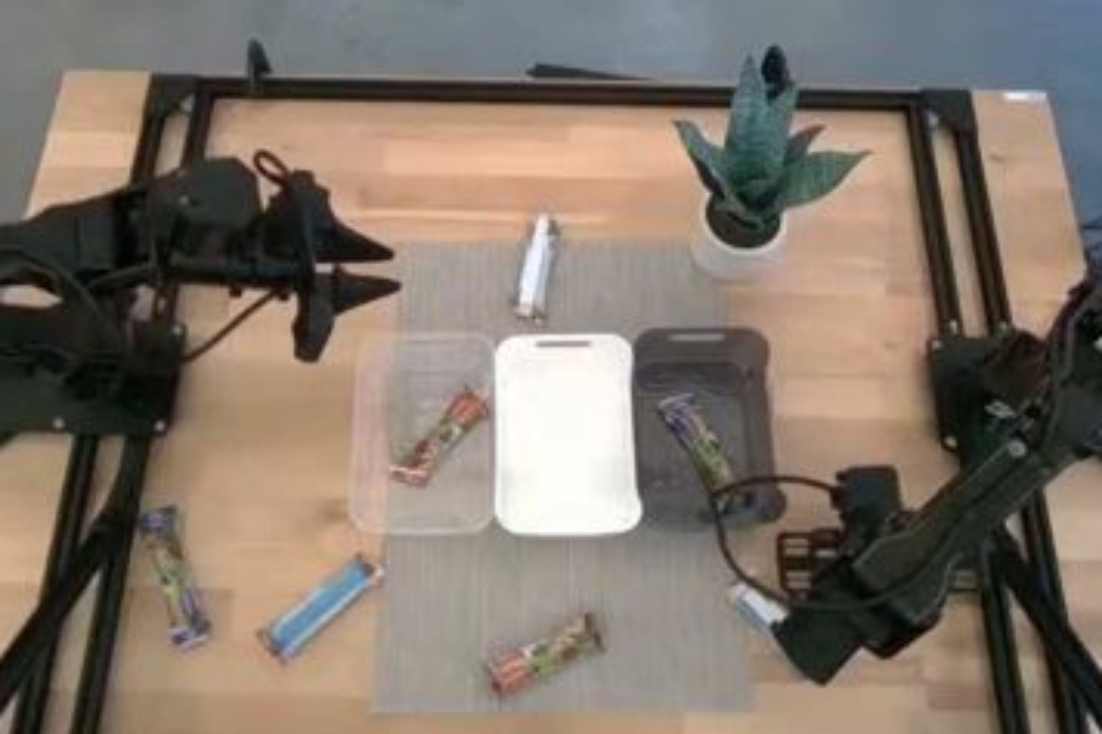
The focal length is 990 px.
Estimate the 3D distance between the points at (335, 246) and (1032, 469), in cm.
58.7
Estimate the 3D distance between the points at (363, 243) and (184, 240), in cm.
17.8
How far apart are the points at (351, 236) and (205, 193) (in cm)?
17.4
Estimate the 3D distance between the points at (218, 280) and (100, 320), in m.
0.18
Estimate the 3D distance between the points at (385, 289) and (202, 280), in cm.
15.6
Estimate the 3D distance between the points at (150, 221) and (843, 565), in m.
0.59
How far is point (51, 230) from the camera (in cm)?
76.0
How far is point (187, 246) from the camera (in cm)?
76.7
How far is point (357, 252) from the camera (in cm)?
90.6
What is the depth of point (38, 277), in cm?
76.0
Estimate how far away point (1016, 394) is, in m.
0.90
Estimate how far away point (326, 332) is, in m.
0.80
